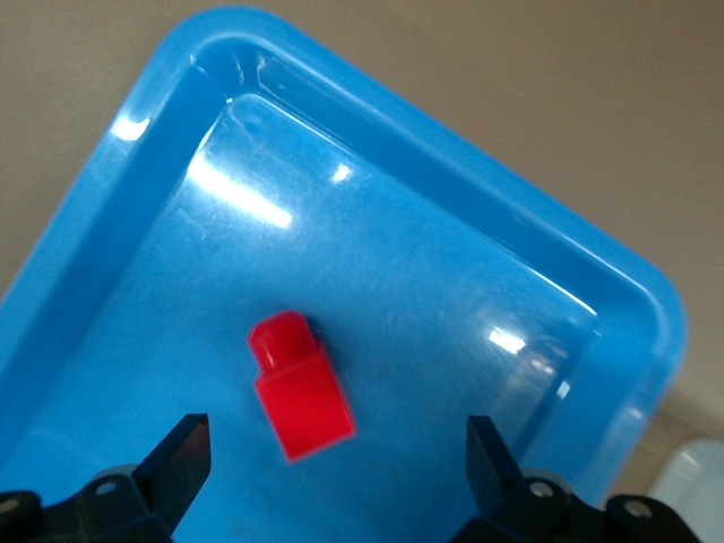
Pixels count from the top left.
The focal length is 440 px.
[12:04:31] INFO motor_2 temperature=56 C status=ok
> please estimate depth for the blue tray located at (453, 152)
I need it in meters.
0.181
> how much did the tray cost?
i can't tell its price from the photo.
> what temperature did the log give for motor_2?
56 c
> For the log: distance between the spot at (5, 160) and the red block located at (300, 387) in meters?
0.165
> Let me know the depth of the red block located at (300, 387). I need it in meters.
0.182
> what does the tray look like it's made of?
it looks like shiny, smooth plastic.
> Based on this photo, what's the distance between the spot at (83, 122) and the blue tray located at (453, 152) in meters?
0.164
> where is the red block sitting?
in the blue tray
